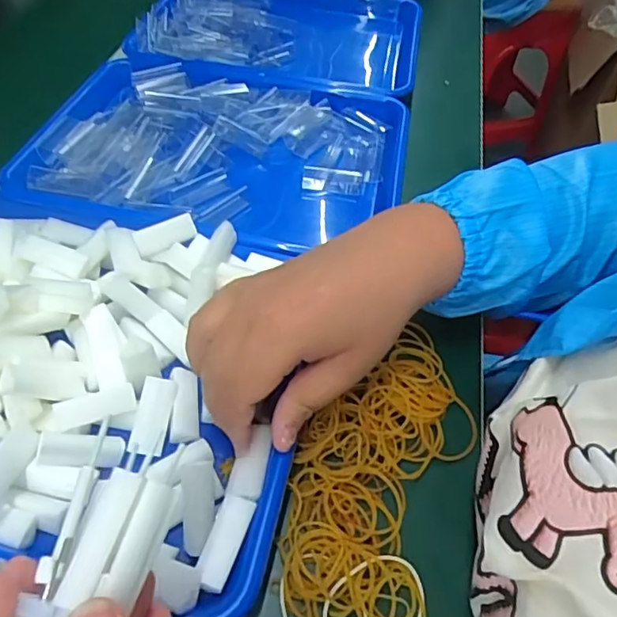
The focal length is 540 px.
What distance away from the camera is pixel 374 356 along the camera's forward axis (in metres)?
0.303

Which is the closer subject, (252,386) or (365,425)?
(252,386)

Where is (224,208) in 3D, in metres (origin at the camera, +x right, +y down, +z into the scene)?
(-0.076, -0.090, 0.476)

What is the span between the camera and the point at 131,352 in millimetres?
320

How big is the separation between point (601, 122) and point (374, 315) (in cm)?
98.8

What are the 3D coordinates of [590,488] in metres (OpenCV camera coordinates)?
(0.109, 0.069, 0.217)

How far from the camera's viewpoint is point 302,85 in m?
0.562

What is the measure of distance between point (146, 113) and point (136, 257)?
183 mm

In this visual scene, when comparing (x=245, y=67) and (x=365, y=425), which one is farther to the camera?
(x=245, y=67)

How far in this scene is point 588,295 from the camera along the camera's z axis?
0.277 meters

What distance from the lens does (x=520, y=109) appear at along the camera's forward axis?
2.065m

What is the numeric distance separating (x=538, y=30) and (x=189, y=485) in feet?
5.437

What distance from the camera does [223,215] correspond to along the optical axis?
18.75 inches

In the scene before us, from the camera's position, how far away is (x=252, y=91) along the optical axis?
1.784 ft

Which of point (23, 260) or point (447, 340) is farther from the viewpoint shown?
point (447, 340)

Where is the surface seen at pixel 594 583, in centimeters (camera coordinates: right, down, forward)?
(10.7, 10.3, 21.2)

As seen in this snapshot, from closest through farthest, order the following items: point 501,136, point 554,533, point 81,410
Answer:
point 554,533
point 81,410
point 501,136

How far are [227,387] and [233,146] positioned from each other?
11.57 inches

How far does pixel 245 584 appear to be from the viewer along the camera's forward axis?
0.275 m

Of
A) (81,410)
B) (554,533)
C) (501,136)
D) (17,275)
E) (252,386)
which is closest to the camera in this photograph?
(554,533)

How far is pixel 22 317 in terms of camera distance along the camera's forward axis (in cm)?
32.9

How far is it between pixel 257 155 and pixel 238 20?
0.265 metres

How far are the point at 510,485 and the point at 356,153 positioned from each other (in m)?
0.373
